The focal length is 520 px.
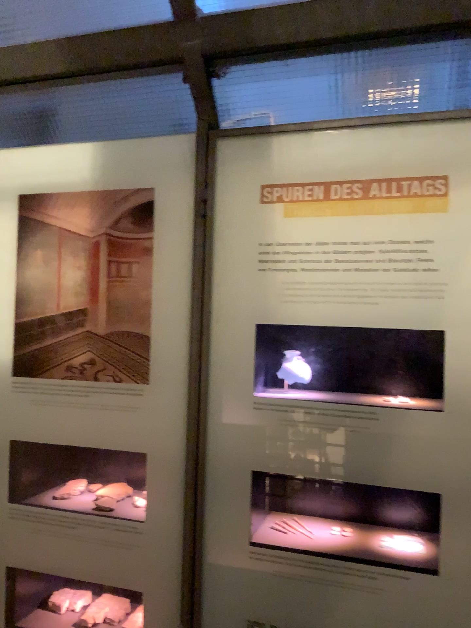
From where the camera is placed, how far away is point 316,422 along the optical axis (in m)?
1.04

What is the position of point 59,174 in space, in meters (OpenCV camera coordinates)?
(-0.42, -0.32, 1.25)

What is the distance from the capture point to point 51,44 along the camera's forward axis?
3.57 feet

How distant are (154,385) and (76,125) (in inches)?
24.7

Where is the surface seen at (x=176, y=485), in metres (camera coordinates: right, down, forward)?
(-0.13, 0.39, 1.14)

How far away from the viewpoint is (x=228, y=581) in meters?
1.08

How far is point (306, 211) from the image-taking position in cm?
106

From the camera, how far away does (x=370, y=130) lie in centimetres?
103

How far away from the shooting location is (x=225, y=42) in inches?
39.6

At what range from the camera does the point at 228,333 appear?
1.10 meters

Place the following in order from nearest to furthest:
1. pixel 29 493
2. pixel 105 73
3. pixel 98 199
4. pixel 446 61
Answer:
pixel 446 61, pixel 105 73, pixel 98 199, pixel 29 493

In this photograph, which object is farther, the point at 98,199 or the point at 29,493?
the point at 29,493

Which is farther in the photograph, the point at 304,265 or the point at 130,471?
the point at 130,471

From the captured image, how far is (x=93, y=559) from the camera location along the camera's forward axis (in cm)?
119

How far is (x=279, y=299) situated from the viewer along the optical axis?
1.07 metres

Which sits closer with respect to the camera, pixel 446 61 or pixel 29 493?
pixel 446 61

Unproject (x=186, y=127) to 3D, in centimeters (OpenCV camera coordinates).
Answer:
(-11, -39, 115)

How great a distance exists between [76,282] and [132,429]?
36 centimetres

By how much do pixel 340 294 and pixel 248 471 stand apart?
41 cm

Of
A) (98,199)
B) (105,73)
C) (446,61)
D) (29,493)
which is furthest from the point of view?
(29,493)

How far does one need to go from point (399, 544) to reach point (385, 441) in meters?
0.24

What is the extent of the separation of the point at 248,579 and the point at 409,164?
0.89 metres

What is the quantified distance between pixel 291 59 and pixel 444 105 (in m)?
0.30
